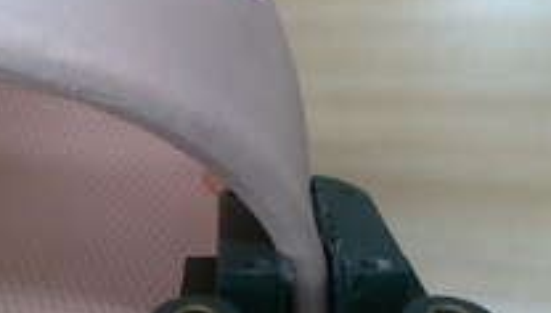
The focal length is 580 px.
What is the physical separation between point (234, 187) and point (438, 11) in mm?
216

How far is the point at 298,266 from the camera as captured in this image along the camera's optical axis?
0.083 m

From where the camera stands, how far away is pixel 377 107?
0.251 m

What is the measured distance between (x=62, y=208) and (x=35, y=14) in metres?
0.108

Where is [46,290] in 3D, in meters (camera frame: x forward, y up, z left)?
(0.157, -0.038, 0.065)

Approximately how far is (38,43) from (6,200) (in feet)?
0.389

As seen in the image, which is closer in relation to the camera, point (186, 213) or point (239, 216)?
point (239, 216)

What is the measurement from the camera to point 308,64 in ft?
0.886

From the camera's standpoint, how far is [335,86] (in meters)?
0.261

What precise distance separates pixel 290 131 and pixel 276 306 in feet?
0.098

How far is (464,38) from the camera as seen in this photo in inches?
10.19

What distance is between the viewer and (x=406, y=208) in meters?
0.224

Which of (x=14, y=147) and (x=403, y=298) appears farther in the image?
(x=14, y=147)

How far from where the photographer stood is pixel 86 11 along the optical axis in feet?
0.252

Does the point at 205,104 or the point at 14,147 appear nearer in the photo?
the point at 205,104

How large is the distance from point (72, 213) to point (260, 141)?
106 mm

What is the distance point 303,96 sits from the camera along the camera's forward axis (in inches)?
10.29

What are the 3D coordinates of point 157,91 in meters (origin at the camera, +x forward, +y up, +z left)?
(0.073, 0.008, 0.015)

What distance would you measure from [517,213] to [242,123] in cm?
16.5

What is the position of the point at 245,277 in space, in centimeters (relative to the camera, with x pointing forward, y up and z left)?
(7.6, -1.6, 0.4)

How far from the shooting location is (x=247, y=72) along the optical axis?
91mm
